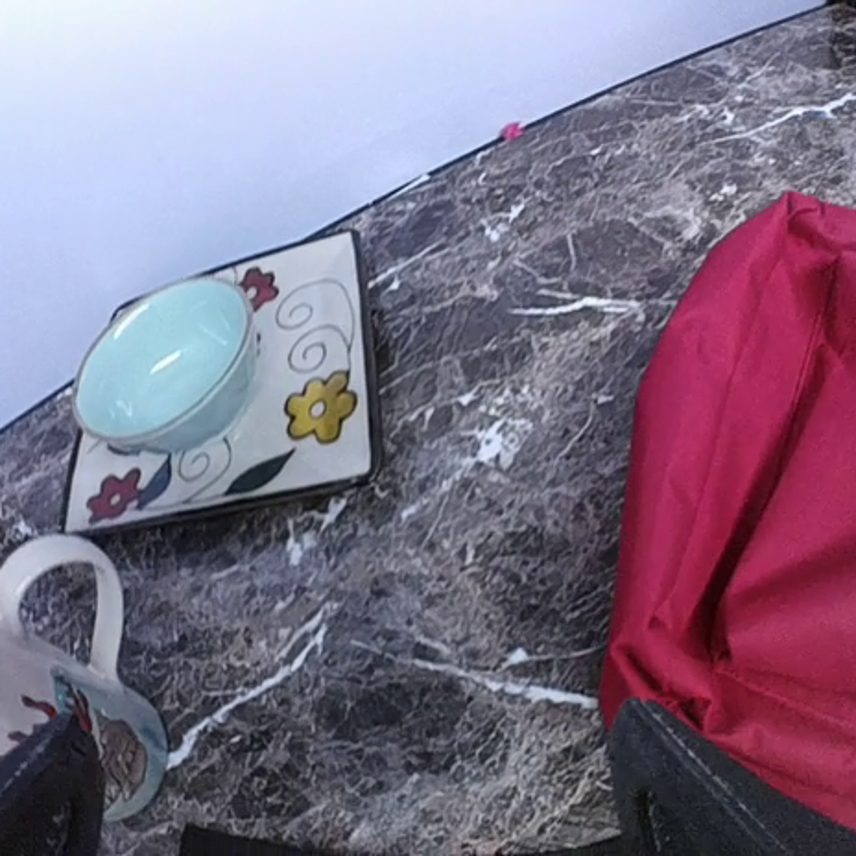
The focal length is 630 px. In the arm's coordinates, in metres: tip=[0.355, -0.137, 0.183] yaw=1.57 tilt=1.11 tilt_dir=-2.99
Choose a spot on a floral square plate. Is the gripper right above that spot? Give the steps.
Floral square plate: pixel (305, 436)
Spot straight below the gripper: (490, 799)
Offset right in the image ≈ -0.080 m
Offset up in the image ≈ 0.198 m
Image right, in the arm's axes = (cos(yaw), sin(yaw)) = (cos(1.57), sin(1.57)) = (0.001, 1.000)
Image up, in the arm's axes = (-sin(yaw), cos(yaw)) = (-1.000, 0.001)
Move = offset right × image right + offset up × image up = -0.080 × (0.001, 1.000) + 0.198 × (-1.000, 0.001) = (-0.198, -0.080) m
New position = tip + move = (0.355, -0.137) + (-0.198, -0.080) = (0.157, -0.217) m
Distance to move = √((-0.198)² + (-0.080)²) = 0.214 m
Lined up (within 0.02 m)? 0.214 ≥ 0.02, so no
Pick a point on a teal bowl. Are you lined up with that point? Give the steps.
Teal bowl: pixel (165, 380)
Spot straight below the gripper: (490, 799)
Offset right in the image ≈ -0.162 m
Offset up in the image ≈ 0.238 m
Image right, in the arm's axes = (cos(yaw), sin(yaw)) = (cos(1.57), sin(1.57)) = (0.001, 1.000)
Image up, in the arm's axes = (-sin(yaw), cos(yaw)) = (-1.000, 0.001)
Move = offset right × image right + offset up × image up = -0.162 × (0.001, 1.000) + 0.238 × (-1.000, 0.001) = (-0.238, -0.162) m
New position = tip + move = (0.355, -0.137) + (-0.238, -0.162) = (0.117, -0.299) m
Distance to move = √((-0.238)² + (-0.162)²) = 0.288 m
Lined up (within 0.02 m)? 0.288 ≥ 0.02, so no
